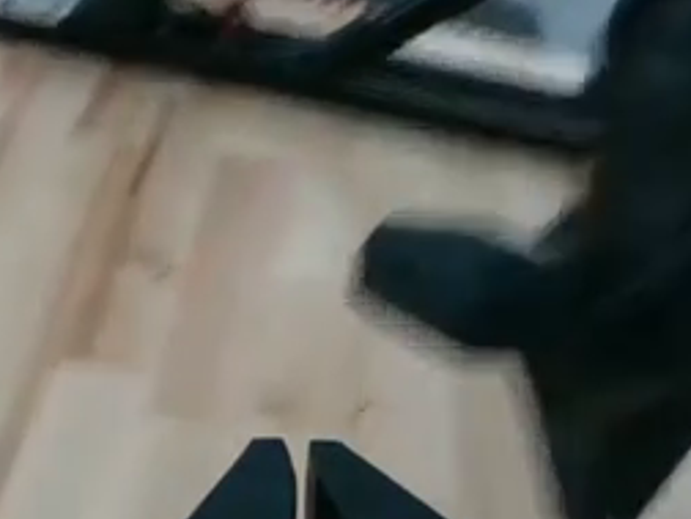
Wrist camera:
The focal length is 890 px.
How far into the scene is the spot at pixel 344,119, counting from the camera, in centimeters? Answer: About 60.6 cm.
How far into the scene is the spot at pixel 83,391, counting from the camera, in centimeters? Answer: About 36.2 cm.
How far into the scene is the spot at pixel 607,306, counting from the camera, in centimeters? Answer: About 26.0 cm.
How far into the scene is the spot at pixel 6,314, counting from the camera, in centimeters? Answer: About 38.5 cm.
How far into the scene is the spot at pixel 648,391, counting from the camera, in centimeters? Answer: About 27.1 cm.
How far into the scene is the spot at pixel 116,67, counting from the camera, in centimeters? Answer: About 58.6 cm.
